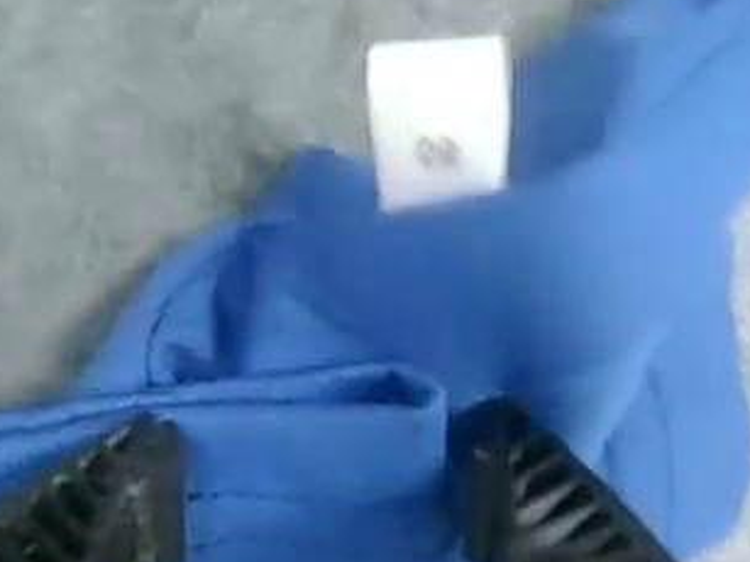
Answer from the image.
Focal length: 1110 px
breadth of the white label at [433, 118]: 17 mm
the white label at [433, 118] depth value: 136 mm
